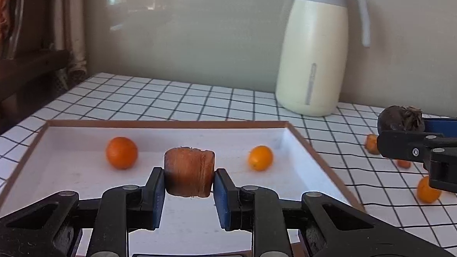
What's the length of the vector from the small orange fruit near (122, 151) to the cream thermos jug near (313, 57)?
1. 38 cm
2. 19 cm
1. 38 cm
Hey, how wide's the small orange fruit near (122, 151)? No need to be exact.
4 cm
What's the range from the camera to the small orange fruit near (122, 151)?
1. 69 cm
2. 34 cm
2. 34 cm
